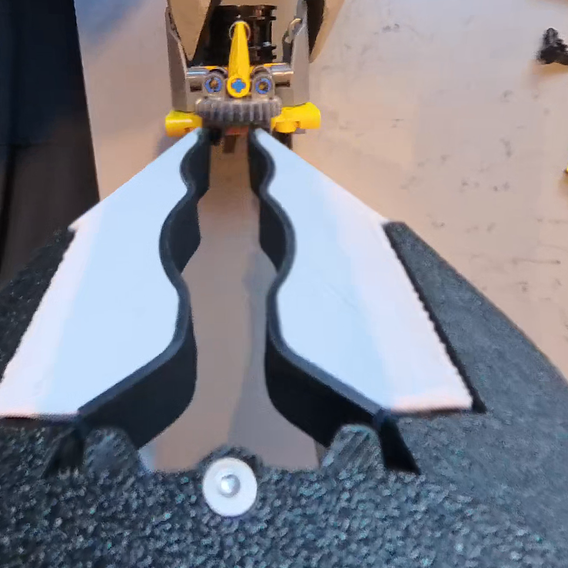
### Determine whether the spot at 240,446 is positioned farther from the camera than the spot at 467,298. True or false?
true

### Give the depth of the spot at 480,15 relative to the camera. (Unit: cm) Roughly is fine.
20

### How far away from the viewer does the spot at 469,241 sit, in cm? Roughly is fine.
21

